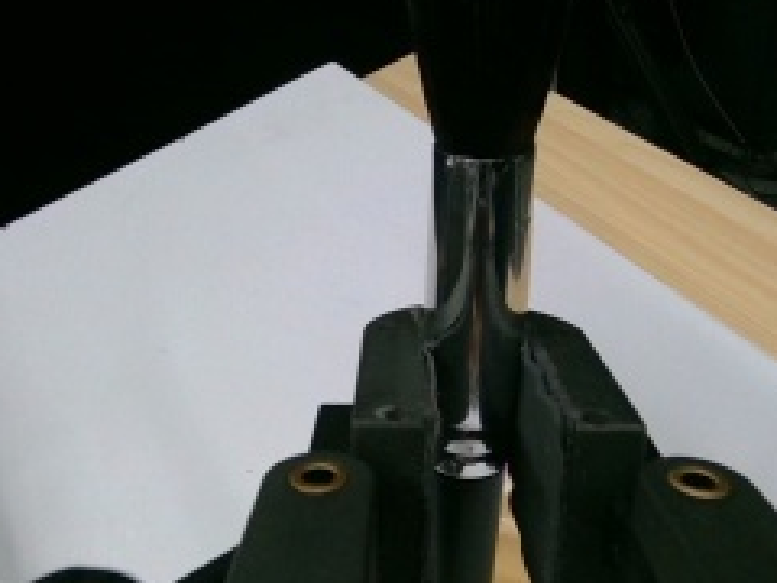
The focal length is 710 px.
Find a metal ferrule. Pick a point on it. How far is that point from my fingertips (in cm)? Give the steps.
Where the fingertips would meet: pixel (453, 355), depth ≈ 11.2 cm
Metal ferrule: pixel (480, 199), depth ≈ 8.1 cm
Ahead = object depth - fingertip depth = 8.1 - 11.2 = -3.1 cm
Right of the fingertips ≈ 0.1 cm
Down from the fingertips ≈ -2.0 cm
Total distance = √(ahead² + right² + down²) = √((-3.1)² + 0.1² + (-2.0)²) = 3.7 cm
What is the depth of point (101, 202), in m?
0.445
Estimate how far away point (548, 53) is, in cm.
7.2
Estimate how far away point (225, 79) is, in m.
0.546
